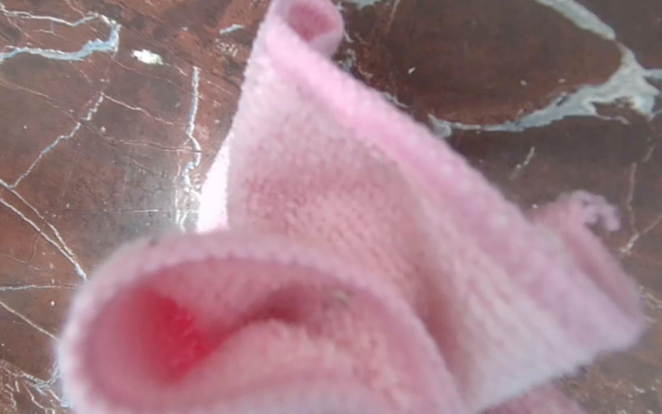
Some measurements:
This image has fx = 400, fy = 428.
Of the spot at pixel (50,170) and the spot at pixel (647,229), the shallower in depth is the spot at pixel (647,229).
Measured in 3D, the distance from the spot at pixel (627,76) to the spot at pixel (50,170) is 20.3 centimeters.
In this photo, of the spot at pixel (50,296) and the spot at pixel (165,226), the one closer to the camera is the spot at pixel (165,226).
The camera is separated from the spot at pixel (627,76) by 10.9 centimeters.
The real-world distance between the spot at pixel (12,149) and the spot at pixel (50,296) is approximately 6.7 centimeters.
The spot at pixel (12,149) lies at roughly 15.8 centimeters from the camera.
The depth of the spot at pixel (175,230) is 15.6 centimeters.
